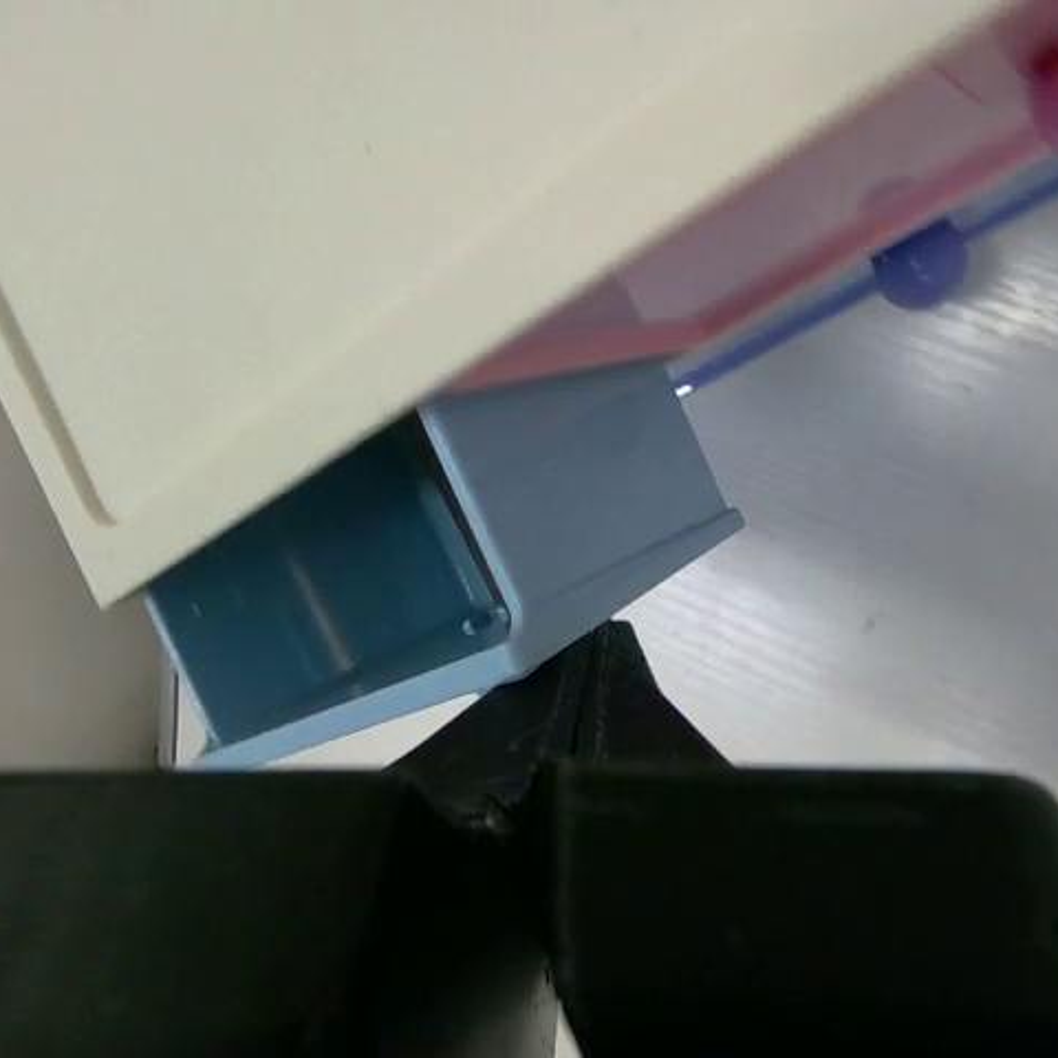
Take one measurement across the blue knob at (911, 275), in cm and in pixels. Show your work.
True span ≈ 2.0 cm
Edges: (880, 291), (967, 248)
Span in pixels = sqrt((967 - 880)^2 + (291 - 248)^2) = 97 px
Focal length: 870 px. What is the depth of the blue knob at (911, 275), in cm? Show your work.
Distance from the camera = focal length * true span / span in pixels = 870 * 2.0 / 97 = 17.9 cm
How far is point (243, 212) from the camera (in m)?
0.11
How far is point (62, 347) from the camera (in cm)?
13.1
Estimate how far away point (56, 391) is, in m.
0.13
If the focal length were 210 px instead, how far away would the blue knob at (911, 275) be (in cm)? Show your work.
Distance from the camera = focal length * true span / span in pixels = 210 * 2.0 / 97 = 4.3 cm
